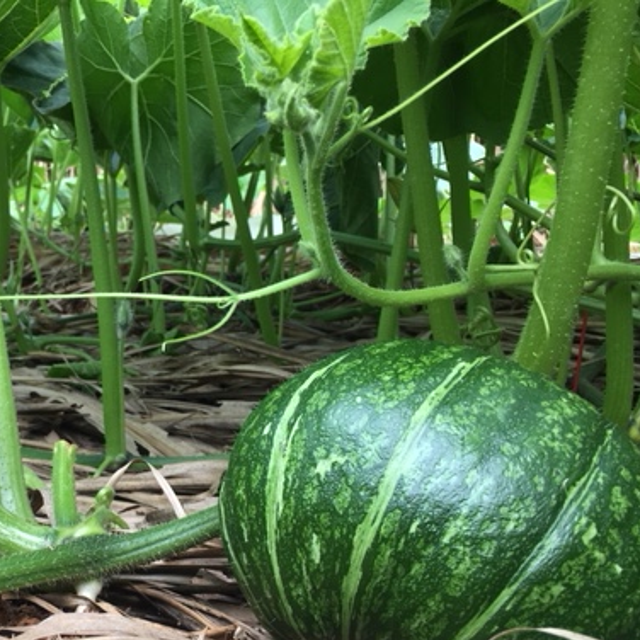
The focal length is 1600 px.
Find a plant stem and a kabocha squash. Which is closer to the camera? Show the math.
Plant stem: at (234, 182), depth ≈ 103.7 cm
Kabocha squash: at (453, 528), depth ≈ 60.8 cm
Depths: 60.8 < 103.7
Closer: kabocha squash
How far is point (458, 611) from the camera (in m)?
0.607
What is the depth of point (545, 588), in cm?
60.3
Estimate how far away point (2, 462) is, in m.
0.750
